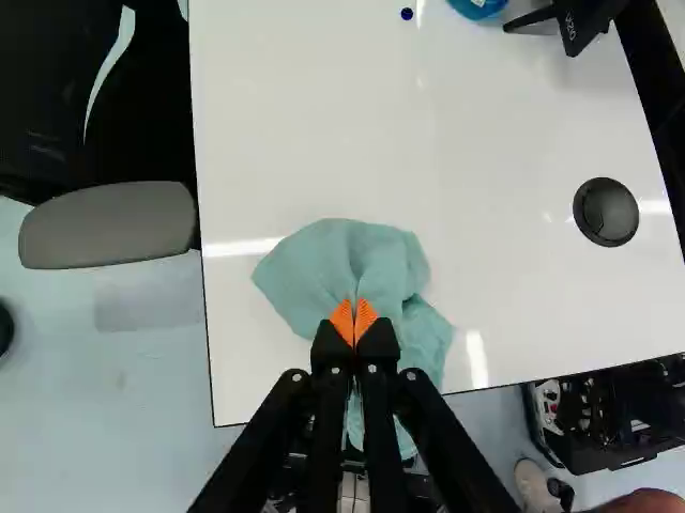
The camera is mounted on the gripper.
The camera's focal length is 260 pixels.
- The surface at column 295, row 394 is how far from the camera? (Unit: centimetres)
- ~11.7 cm
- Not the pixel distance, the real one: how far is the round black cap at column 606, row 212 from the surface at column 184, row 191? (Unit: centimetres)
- ~52.4 cm
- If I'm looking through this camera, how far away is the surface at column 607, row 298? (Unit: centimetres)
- ~30.6 cm
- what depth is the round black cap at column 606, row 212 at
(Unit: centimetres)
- ~31.4 cm
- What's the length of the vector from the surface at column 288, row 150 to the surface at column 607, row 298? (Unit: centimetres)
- ~43.1 cm
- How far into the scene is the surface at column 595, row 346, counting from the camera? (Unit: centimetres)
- ~30.1 cm
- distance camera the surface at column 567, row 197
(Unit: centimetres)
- ~31.8 cm
